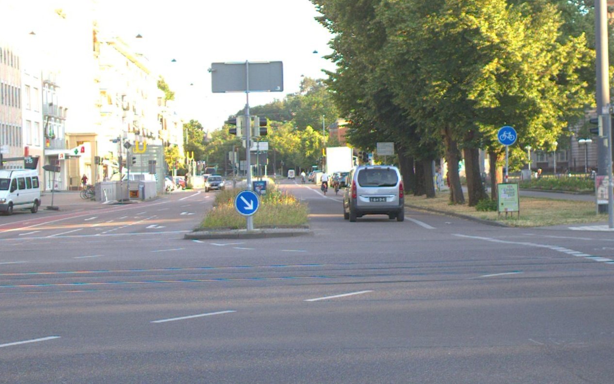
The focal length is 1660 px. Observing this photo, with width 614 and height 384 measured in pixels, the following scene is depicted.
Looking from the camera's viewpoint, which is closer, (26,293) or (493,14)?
(26,293)

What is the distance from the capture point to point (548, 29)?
60385 mm

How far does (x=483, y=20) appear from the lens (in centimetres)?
5748

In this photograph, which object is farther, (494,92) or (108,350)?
(494,92)

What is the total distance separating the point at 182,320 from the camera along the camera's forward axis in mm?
17735

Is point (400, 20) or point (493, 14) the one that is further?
point (400, 20)

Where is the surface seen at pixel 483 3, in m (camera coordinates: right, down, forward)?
(6.19, -6.55, 58.33)

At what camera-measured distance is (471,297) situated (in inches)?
789

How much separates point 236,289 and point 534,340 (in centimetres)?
700

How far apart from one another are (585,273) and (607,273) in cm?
31

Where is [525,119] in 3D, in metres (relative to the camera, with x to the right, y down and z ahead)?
(7.85, -2.61, 59.99)

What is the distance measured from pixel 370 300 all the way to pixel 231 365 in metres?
6.21

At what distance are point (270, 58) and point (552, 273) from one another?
23.3 meters

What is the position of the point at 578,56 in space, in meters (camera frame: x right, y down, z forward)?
(9.86, -4.90, 60.50)

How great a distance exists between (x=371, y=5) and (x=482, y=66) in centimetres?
1665

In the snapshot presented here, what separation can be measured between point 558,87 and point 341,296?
135 ft

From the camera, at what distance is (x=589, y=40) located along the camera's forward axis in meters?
60.4

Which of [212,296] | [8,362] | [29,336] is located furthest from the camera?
[212,296]

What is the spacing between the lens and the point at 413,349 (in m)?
15.0

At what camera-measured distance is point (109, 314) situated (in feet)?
60.1

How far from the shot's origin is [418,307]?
61.7 feet

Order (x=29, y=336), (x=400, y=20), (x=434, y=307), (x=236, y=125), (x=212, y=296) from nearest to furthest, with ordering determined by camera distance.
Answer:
(x=29, y=336) → (x=434, y=307) → (x=212, y=296) → (x=236, y=125) → (x=400, y=20)

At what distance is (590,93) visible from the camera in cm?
6354
